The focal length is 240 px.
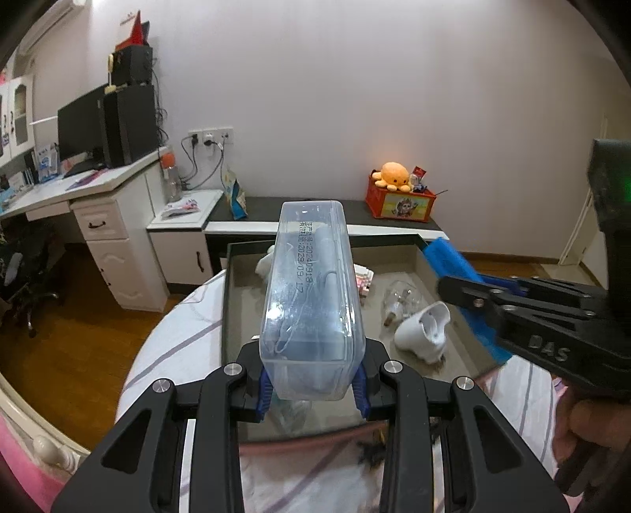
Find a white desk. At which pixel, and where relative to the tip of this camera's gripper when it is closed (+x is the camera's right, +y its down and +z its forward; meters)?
(107, 221), offset (-0.828, -0.192, 0.597)

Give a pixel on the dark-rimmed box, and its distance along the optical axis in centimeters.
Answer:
(227, 316), 22.5 centimeters

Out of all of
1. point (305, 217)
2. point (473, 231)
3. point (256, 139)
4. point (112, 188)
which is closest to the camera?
point (305, 217)

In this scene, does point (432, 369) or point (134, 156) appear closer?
point (432, 369)

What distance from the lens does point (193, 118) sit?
993mm

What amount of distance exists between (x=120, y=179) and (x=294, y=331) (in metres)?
1.021

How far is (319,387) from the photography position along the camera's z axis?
0.079 metres

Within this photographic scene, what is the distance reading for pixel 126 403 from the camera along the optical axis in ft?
0.538

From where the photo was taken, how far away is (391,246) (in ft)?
1.149

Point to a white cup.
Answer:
(424,330)

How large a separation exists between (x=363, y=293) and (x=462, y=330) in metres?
0.140

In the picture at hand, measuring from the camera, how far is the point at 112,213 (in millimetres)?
714

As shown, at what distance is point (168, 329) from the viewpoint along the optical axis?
24.8cm

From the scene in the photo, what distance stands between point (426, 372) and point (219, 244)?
99.3cm

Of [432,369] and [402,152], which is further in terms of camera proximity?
[402,152]

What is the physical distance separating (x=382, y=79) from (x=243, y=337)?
4.172ft

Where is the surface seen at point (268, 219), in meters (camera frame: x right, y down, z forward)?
(-0.188, -0.182, 1.086)

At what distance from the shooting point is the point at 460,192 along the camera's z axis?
51.91 inches

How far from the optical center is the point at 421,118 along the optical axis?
105.2 centimetres

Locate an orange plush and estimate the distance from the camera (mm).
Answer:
(392, 176), 1055 mm

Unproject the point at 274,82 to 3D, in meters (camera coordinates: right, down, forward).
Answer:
(-0.170, -0.847, 0.929)

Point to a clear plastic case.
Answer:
(312, 300)
